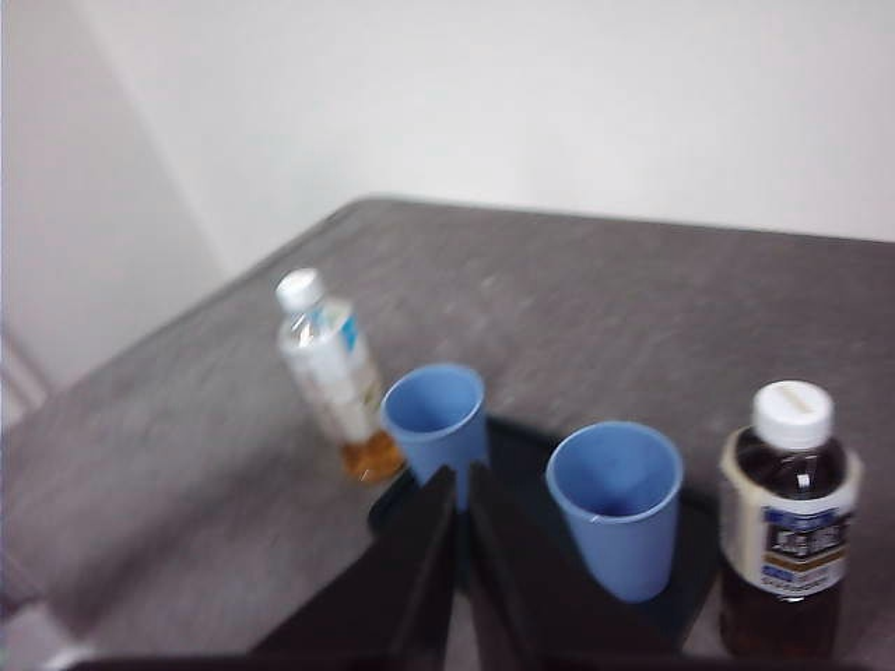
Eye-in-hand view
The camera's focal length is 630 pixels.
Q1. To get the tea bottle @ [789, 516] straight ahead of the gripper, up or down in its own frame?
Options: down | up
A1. down

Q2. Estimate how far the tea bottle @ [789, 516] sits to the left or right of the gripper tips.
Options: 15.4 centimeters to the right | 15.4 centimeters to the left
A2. 15.4 centimeters to the right

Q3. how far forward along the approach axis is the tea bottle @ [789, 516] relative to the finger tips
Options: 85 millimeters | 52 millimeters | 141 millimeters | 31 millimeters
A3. 141 millimeters

